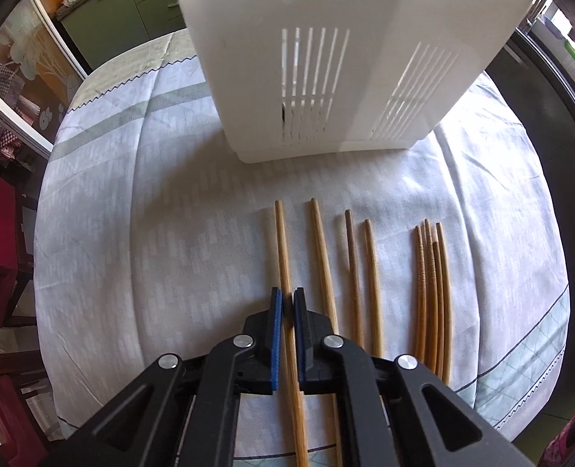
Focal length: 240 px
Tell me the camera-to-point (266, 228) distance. That's 13.9 centimetres.
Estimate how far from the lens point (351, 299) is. Maybe 13.1 centimetres.
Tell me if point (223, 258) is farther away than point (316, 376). yes
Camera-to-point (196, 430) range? Looks like 3.8 centimetres.
